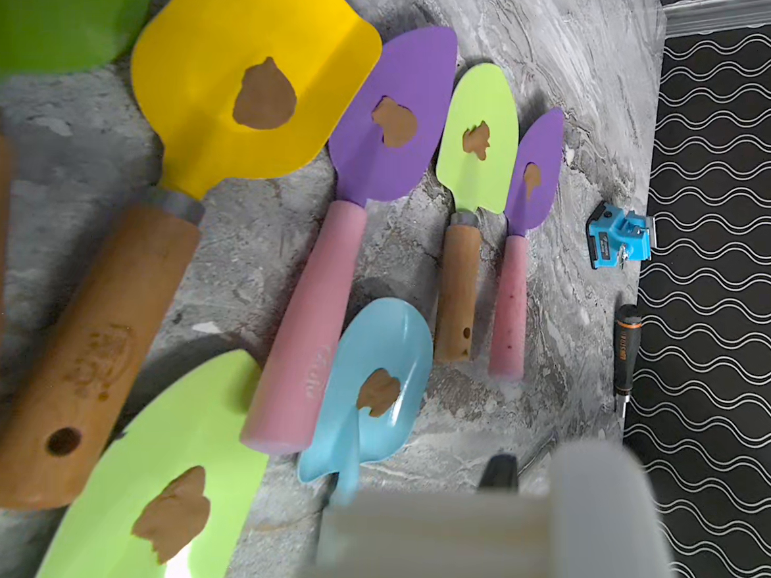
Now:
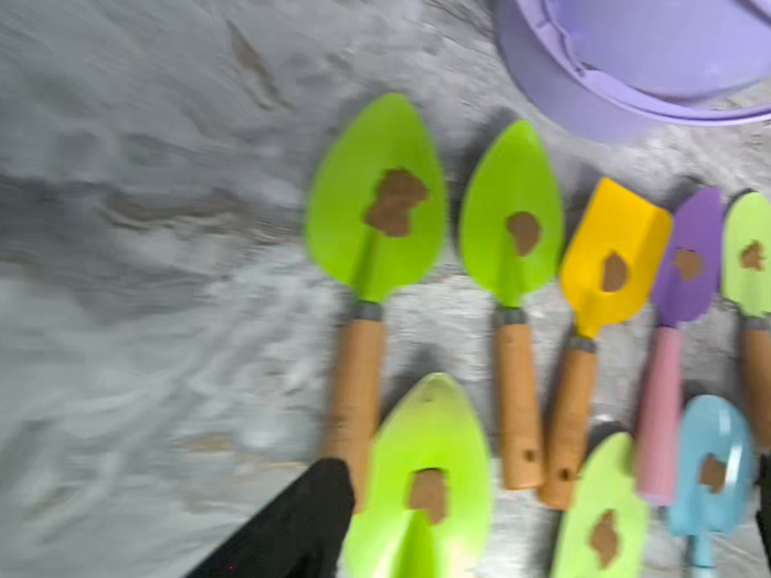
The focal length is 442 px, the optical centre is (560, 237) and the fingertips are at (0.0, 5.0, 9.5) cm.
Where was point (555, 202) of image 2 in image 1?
out of view
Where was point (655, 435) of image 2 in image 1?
[300, 353]
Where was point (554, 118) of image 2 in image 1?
out of view
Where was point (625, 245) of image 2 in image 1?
[295, 58]
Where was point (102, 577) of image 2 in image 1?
out of view
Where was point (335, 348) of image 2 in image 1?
out of view
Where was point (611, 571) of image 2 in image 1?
[181, 558]
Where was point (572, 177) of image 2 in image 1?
out of view
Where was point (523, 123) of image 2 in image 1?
out of view
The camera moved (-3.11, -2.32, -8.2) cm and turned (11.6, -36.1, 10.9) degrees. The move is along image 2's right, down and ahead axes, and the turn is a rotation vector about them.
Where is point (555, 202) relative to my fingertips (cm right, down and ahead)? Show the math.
Match in image 1: out of view, so can't triangulate
Depth ~ 29.4 cm
Right of the camera = (x - centre x) * depth / focal length = (555 - 560) * 29.4 / 442 = -0.3 cm
Down from the camera = (y - centre y) * depth / focal length = (202 - 237) * 29.4 / 442 = -2.3 cm
From the fingertips = (right, down, depth) - fingertips = (-0.3, -2.3, 29.4) - (0.0, 5.0, 9.5) = (-0.3, -7.3, 19.9) cm
Between the fingers? no
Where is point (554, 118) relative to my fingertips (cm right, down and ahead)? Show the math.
Match in image 1: out of view, so can't triangulate
Depth ~ 30.1 cm
Right of the camera ~ -0.4 cm
Down from the camera ~ -7.6 cm
From the fingertips = (right, down, depth) - fingertips = (-0.4, -7.6, 30.1) - (0.0, 5.0, 9.5) = (-0.4, -12.6, 20.6) cm
Between the fingers? no
